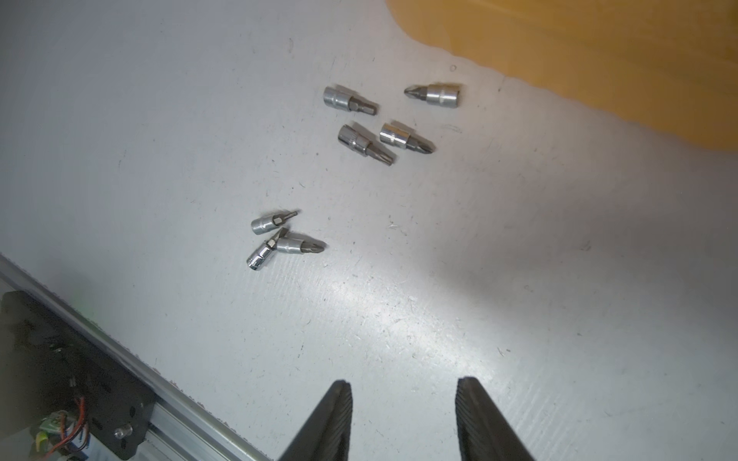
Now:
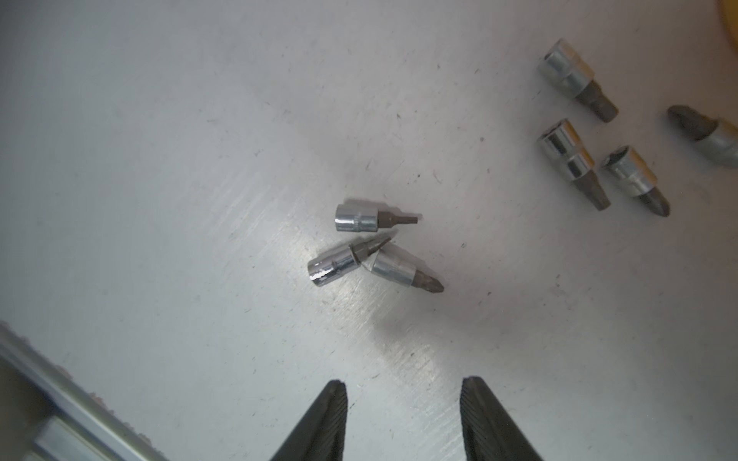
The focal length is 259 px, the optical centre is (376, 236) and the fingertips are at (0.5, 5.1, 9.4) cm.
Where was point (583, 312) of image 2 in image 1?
[415, 234]
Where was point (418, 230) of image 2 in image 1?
[302, 218]
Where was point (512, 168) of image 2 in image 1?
[338, 162]
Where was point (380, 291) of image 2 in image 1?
[290, 262]
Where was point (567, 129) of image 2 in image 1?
[347, 129]
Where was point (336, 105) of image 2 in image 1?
[242, 167]
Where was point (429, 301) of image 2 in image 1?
[322, 260]
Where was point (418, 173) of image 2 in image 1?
[291, 186]
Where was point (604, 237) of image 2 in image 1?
[406, 180]
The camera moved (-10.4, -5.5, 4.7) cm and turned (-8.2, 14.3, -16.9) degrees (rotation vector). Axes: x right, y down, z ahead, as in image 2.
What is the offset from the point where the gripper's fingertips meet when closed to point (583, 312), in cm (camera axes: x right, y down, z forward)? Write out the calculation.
In image 1: (415, 234)
Lens distortion: small
With the camera's turn undone = (415, 234) rotated by (8.2, -14.3, 16.9) degrees = (355, 199)
Disparity in x = 355 − 583 = -228 px
Pixels from centre = 355 − 376 = -21 px
Depth = (focal length × move right − pixels from centre × move ahead) / disparity = (259 × (-10.4) − (-21) × 4.7) / (-228) = (-2693.6 − (-98.7)) / (-228) = -2594.9 / (-228) = 11.4 cm
Right of the camera ≈ 9.1 cm
Down from the camera ≈ 3.1 cm
From the fingertips = (right, down, depth) − fingertips = (9.1, 3.1, 11.4) − (0.5, 5.1, 9.4) = (8.6, -2.0, 2.0) cm
Would closing now pinch that exact spot? no
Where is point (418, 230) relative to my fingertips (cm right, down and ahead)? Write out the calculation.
In image 1: (302, 218)
Lens distortion: small
With the camera's turn undone = (302, 218) rotated by (8.2, -14.3, 16.9) degrees = (239, 142)
Disparity in x = 239 − 418 = -179 px
Pixels from centre = 239 − 376 = -137 px
Depth = (focal length × move right − pixels from centre × move ahead) / disparity = (259 × (-10.4) − (-137) × 4.7) / (-179) = (-2693.6 − (-643.9)) / (-179) = -2049.7 / (-179) = 11.5 cm
Right of the camera = (x − centre x) × depth / focal length = (418 − 376) × 11.5 / 259 = 1.9 cm
Down from the camera = (y − centre y) × depth / focal length = (230 − 236) × 11.5 / 259 = -0.3 cm
From the fingertips = (right, down, depth) − fingertips = (1.9, -0.3, 11.5) − (0.5, 5.1, 9.4) = (1.4, -5.4, 2.1) cm
Would closing now pinch that exact spot? no
